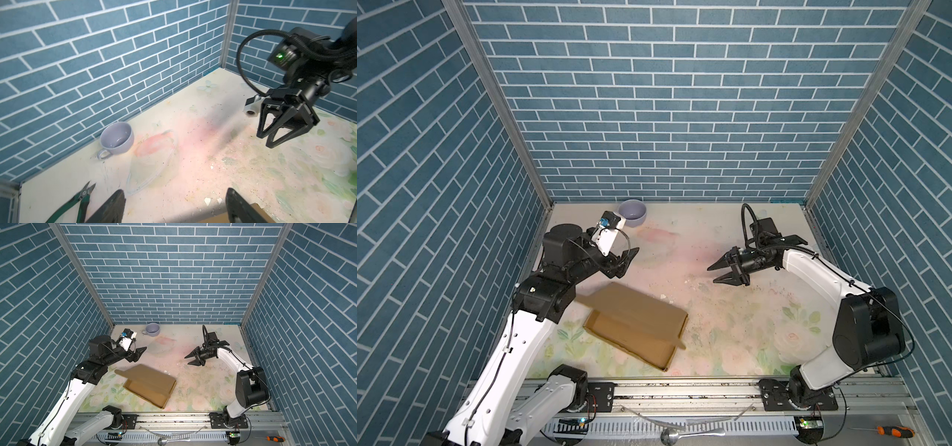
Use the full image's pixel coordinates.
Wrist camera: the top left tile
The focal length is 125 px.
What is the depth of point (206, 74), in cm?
87.1
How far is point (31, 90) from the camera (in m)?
0.380
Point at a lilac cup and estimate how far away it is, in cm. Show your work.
Pixel: (116, 139)
Edges: (109, 125), (117, 154)
Span in the image = √((117 - 109)² + (154 - 125)²) = 30 px
True span ≈ 11.7 cm
Depth = focal length · true span / span in the image = 125 · 11.7 / 30 = 48.8 cm
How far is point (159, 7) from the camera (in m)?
0.470
